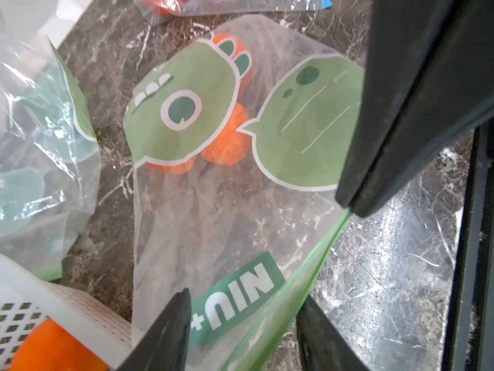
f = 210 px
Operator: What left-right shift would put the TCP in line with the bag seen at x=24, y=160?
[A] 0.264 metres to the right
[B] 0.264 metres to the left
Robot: [B]
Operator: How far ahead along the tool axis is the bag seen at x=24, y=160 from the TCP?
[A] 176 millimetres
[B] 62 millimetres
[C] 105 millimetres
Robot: [A]
